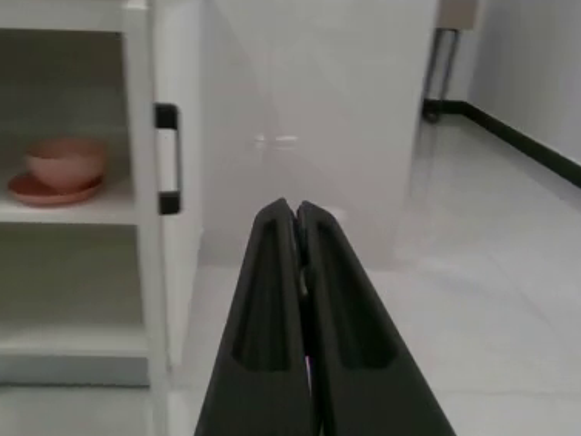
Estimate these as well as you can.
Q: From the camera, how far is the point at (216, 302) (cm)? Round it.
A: about 126 cm
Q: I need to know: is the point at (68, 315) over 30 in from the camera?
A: yes
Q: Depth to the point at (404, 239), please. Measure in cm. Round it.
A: about 166 cm
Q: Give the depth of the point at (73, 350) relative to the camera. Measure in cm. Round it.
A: about 89 cm
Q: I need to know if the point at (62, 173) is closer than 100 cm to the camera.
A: yes
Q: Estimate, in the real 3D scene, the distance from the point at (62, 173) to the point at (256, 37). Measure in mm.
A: about 621 mm
